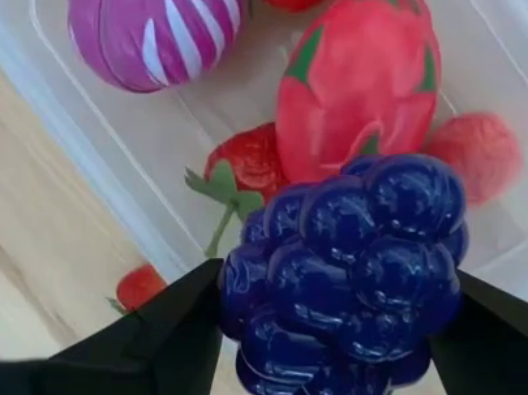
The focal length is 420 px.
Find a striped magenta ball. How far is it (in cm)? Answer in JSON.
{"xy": [154, 13], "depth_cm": 11.5}
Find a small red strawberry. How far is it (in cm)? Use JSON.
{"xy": [142, 284], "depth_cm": 17.7}
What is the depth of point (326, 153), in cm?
11.6
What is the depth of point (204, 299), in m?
0.082
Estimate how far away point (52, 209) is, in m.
0.192
